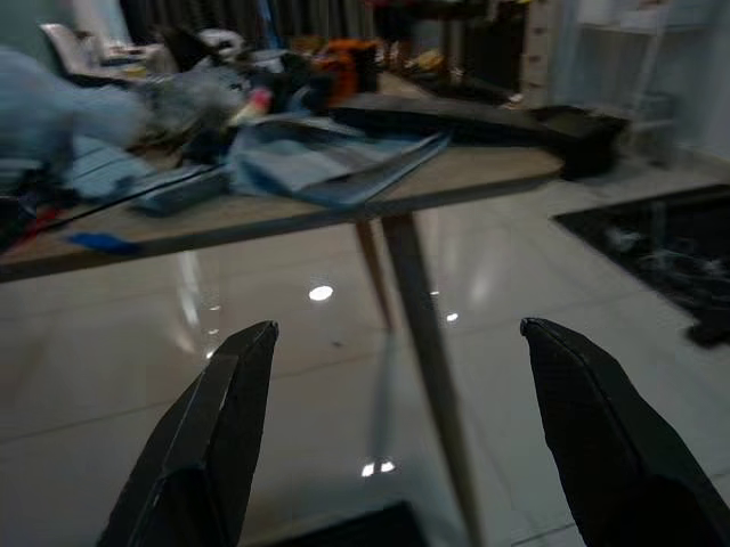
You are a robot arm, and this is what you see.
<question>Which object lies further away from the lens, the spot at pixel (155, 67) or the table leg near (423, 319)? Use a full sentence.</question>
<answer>Looking at the spot at pixel (155, 67) and the table leg near (423, 319), the one further back is the spot at pixel (155, 67).</answer>
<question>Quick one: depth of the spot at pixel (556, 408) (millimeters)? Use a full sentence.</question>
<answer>The spot at pixel (556, 408) lies at roughly 93 millimeters from the camera.</answer>
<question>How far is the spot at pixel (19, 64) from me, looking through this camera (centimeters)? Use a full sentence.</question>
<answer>The spot at pixel (19, 64) appears at a camera distance of 47.9 centimeters.</answer>
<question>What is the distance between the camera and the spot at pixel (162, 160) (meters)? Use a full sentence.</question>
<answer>The z-distance from the camera to the spot at pixel (162, 160) is 0.517 meters.</answer>
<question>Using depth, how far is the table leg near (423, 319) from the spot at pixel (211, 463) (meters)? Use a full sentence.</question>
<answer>As the crow flies, the table leg near (423, 319) to the spot at pixel (211, 463) is 0.512 meters.</answer>
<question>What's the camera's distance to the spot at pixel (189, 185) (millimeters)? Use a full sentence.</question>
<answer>Measured from the camera, the spot at pixel (189, 185) is 410 millimeters away.</answer>
